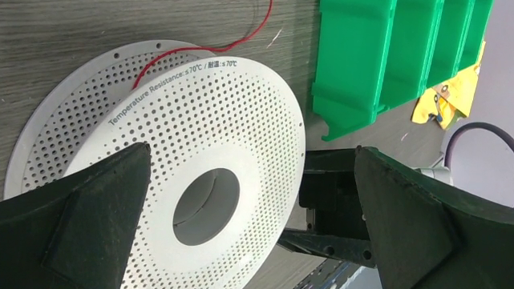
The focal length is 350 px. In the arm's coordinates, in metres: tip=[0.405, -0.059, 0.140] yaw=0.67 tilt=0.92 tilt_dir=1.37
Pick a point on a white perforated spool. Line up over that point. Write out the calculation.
White perforated spool: pixel (93, 89)
Going straight down, the gripper lands at: (180, 116)
Error right in the image ~ -0.021 m
Error up in the image ~ 0.006 m
Image right, in the arm's axes = (cos(yaw), sin(yaw)) = (cos(0.67), sin(0.67)) = (0.784, 0.621)
Image up, in the arm's axes = (-sin(yaw), cos(yaw)) = (-0.621, 0.784)
Move = error right * image right + error up * image up = -0.021 * (0.784, 0.621) + 0.006 * (-0.621, 0.784) = (-0.020, -0.008) m
Goal = tip + move = (0.405, -0.059) + (-0.020, -0.008) = (0.385, -0.067) m
Distance to move = sqrt((-0.020)**2 + (-0.008)**2) = 0.022 m
Lined up already (within 0.02 m)? 0.022 >= 0.02, so no
